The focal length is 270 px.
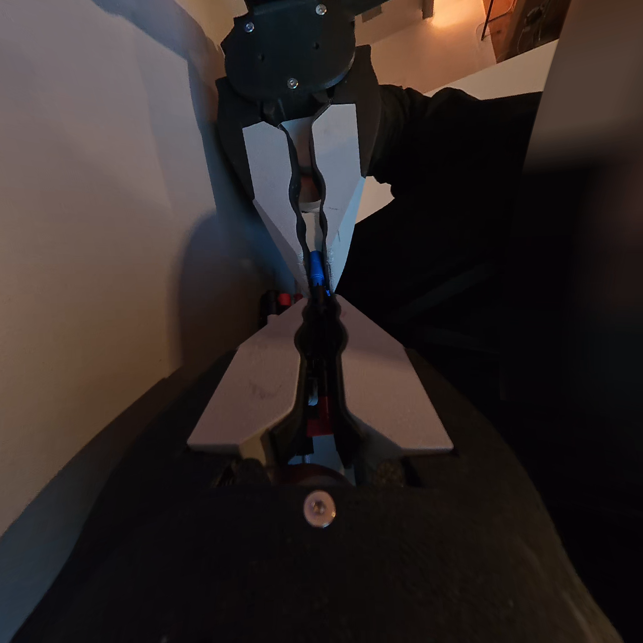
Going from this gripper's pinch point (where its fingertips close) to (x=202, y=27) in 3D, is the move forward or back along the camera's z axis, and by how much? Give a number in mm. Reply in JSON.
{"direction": "forward", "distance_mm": 29}

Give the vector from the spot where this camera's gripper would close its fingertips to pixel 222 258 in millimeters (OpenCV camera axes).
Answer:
(-56, -21, 2)

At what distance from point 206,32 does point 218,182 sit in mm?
115

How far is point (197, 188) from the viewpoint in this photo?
145 millimetres

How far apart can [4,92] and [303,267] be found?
0.113 meters

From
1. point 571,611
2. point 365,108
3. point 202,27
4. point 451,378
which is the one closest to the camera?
point 571,611

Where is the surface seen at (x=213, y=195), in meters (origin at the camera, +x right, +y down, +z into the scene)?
(-0.063, -0.073, 0.157)

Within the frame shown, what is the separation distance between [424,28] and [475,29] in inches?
29.49

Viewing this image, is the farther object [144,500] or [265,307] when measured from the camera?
[265,307]

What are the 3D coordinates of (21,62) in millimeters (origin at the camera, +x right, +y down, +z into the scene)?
(-89, -76, 80)

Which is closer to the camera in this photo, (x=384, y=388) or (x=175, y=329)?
(x=384, y=388)

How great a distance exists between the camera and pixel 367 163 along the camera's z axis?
145mm

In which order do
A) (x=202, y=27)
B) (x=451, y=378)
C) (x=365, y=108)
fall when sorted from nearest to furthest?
(x=365, y=108)
(x=202, y=27)
(x=451, y=378)

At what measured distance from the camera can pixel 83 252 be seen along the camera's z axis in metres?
0.086

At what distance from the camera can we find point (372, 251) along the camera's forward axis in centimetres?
32.7

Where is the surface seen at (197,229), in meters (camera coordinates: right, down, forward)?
(-0.064, -0.047, 0.139)

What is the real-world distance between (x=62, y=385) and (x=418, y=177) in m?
0.378

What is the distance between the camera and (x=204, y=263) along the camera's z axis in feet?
0.457

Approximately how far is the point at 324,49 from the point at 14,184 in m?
0.155

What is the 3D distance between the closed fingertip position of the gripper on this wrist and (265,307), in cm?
4.0

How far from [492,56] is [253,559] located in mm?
6076

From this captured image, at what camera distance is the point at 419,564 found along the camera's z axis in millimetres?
43

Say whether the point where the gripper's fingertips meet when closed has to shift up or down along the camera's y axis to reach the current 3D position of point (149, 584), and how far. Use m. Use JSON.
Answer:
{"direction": "down", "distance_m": 0.055}

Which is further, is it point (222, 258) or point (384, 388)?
point (222, 258)

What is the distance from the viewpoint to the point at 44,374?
71 mm

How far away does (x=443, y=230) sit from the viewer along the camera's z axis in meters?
0.276

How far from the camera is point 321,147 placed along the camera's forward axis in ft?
0.480
